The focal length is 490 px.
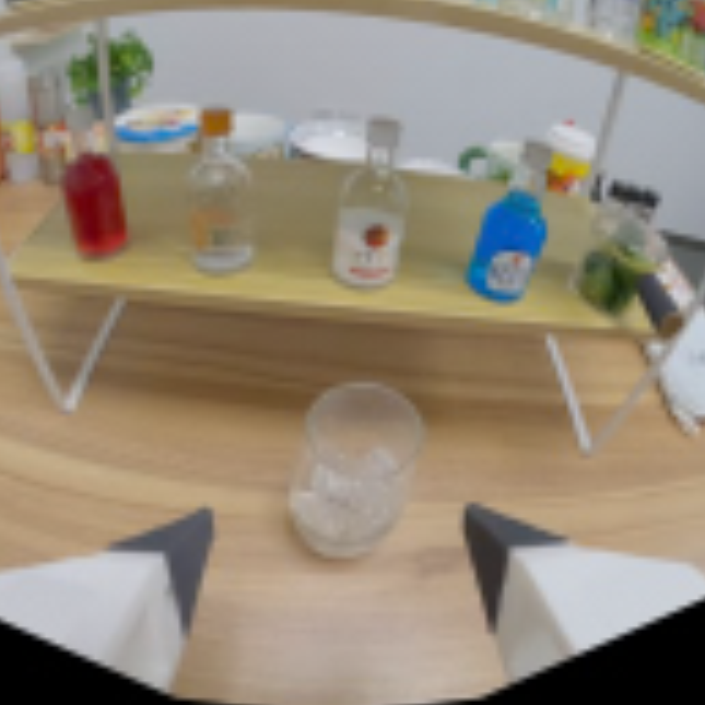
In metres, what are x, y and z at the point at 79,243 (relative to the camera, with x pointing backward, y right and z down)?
(-0.265, -0.175, -0.066)

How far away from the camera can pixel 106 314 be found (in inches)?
18.12

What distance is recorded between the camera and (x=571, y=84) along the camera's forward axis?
1.739 meters

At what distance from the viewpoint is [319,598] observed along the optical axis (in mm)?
302

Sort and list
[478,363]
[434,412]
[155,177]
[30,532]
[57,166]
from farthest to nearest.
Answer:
[57,166] > [478,363] > [434,412] > [155,177] > [30,532]

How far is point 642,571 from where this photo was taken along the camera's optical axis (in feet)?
0.262

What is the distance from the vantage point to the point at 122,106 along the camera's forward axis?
3.808ft

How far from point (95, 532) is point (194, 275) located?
212mm

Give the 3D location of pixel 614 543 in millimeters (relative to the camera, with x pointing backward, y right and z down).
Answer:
(-341, 224, 172)

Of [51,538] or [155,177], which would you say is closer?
[51,538]

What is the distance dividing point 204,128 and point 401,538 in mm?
306

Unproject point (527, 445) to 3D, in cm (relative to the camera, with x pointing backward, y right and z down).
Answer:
(-40.9, 15.8, 8.8)

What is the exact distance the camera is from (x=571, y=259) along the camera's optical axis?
0.338m

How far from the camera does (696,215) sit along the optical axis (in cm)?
217.9

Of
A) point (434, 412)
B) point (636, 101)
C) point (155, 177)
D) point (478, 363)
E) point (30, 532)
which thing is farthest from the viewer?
point (636, 101)

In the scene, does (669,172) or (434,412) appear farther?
(669,172)

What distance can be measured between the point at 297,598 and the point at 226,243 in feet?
0.790

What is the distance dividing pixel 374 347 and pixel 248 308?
220 mm

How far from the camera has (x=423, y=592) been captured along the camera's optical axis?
0.311m

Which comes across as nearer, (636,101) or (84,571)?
(84,571)

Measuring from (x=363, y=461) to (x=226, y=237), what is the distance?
7.01 inches

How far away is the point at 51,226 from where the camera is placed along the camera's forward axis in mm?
297

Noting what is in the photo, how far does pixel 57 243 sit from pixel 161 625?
28.7cm
